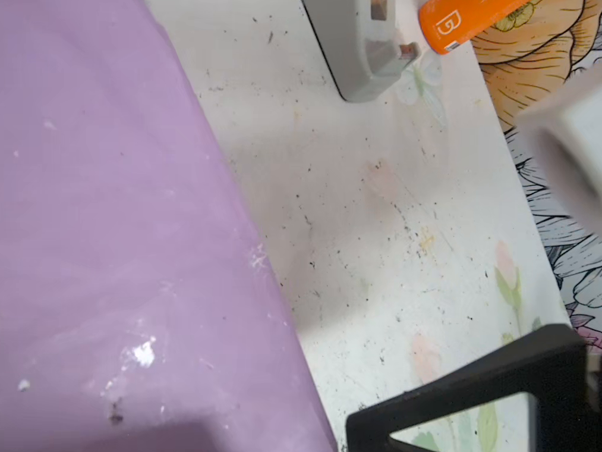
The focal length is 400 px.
Say which is nearer to the lens: the spot at pixel (171, 192) or the spot at pixel (343, 241).
Answer: spot at pixel (171, 192)
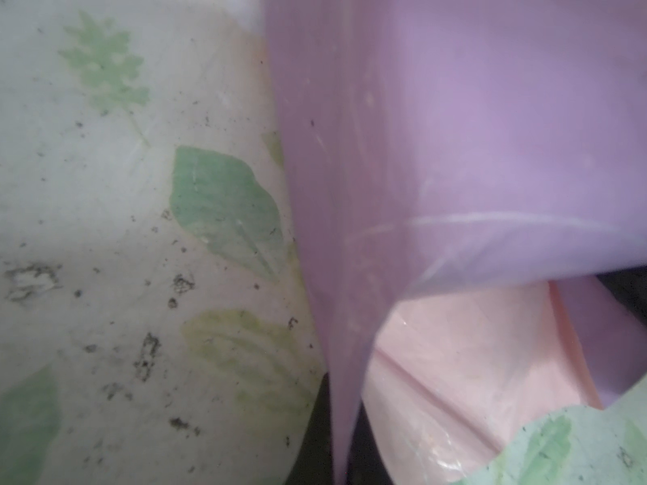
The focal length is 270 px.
Say which is nearer to the lens: the spot at pixel (523, 332) or the spot at pixel (125, 297).
Answer: spot at pixel (125, 297)
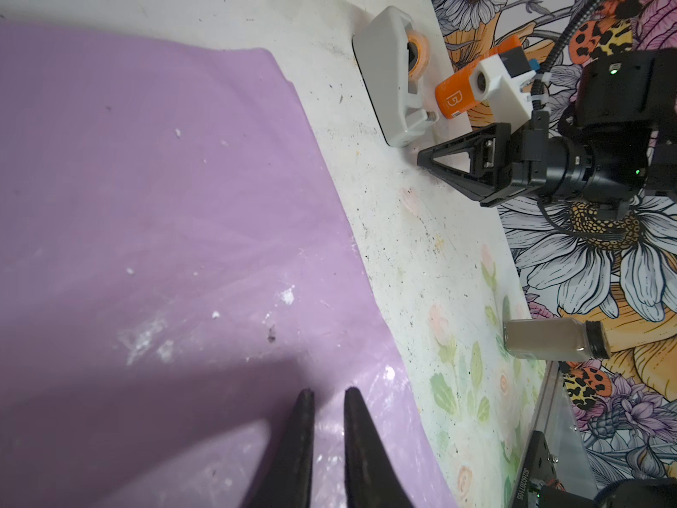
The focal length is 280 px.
Say which is nearer to the lens: the spot at pixel (542, 420) or the spot at pixel (86, 359).
Answer: spot at pixel (86, 359)
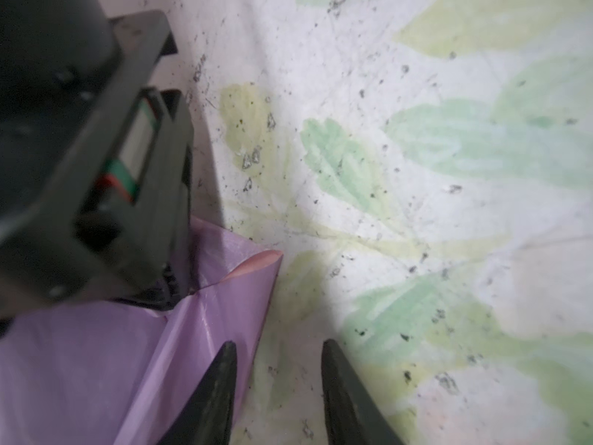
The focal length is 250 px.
Say which is nearer to the lens: the spot at pixel (518, 330) or the spot at pixel (249, 16).
Answer: spot at pixel (518, 330)
